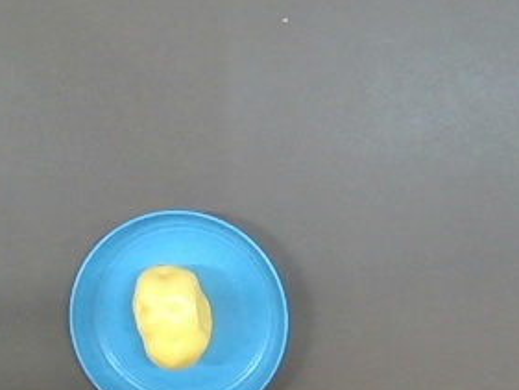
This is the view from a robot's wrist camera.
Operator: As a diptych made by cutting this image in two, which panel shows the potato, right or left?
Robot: left
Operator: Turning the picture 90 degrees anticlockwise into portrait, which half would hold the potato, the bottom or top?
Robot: bottom
